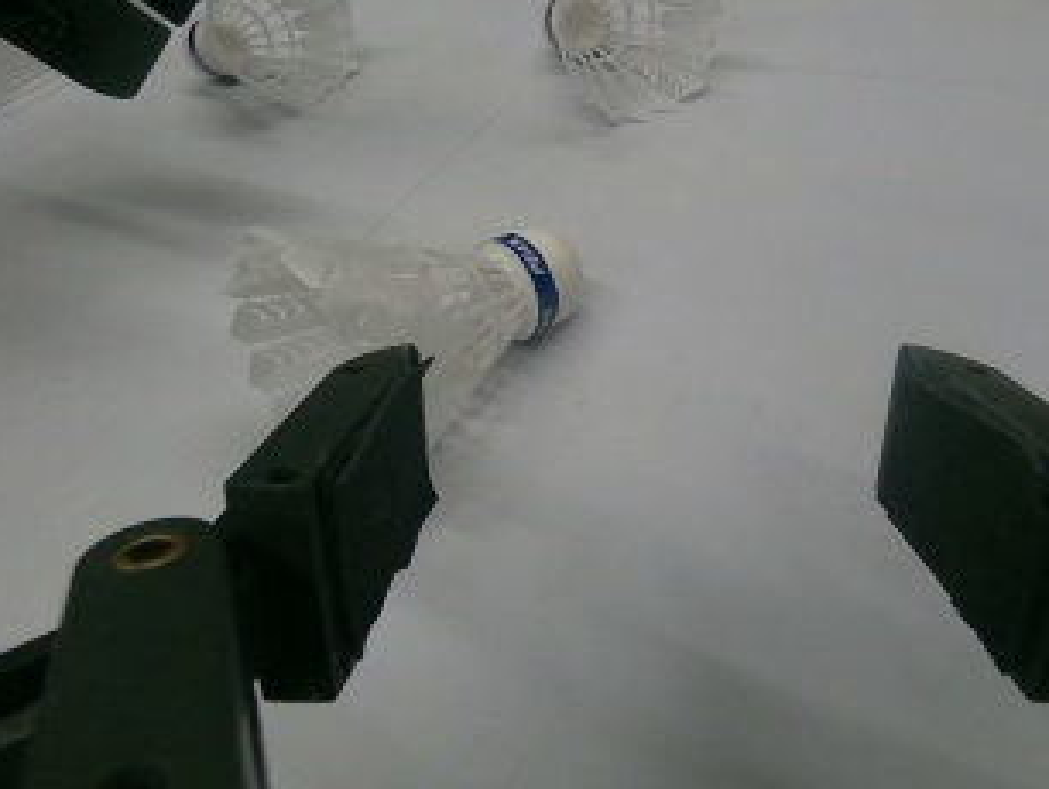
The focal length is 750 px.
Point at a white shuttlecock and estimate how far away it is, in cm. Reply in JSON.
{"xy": [635, 15], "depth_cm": 27.8}
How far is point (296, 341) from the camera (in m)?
0.164
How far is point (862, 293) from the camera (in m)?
0.190
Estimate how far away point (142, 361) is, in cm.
20.7
